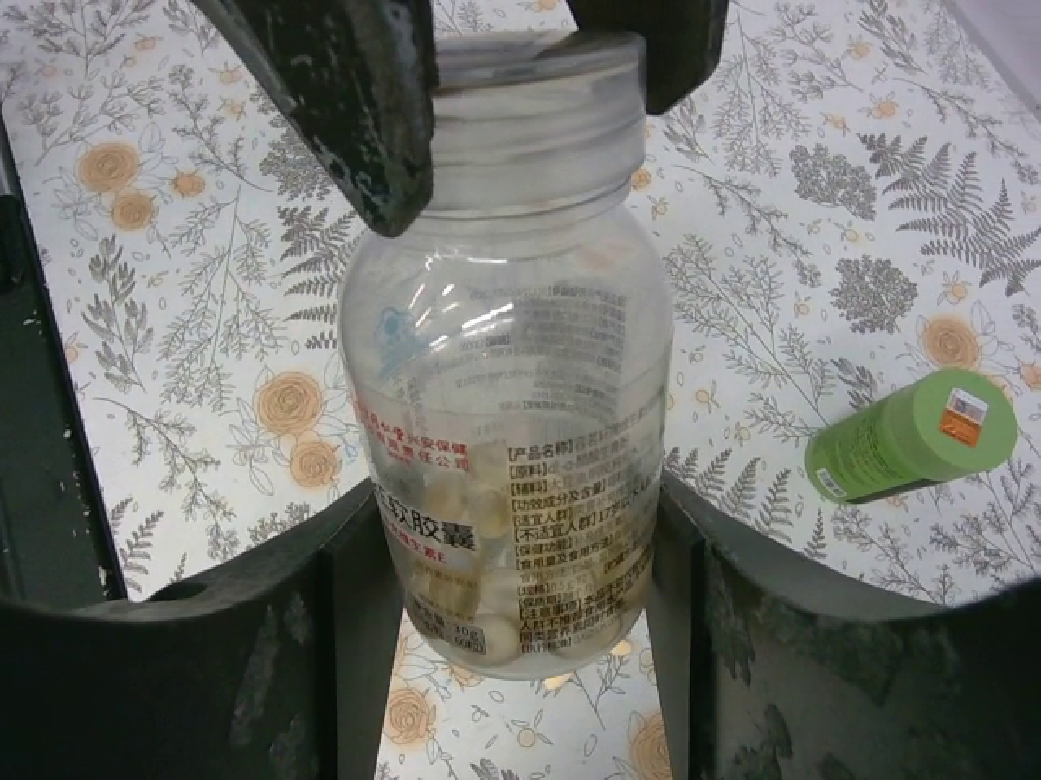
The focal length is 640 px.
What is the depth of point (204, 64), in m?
0.46
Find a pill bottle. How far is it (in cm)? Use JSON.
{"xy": [945, 429], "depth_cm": 28.6}
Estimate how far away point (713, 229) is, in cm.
43.7
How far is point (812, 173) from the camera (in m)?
0.46
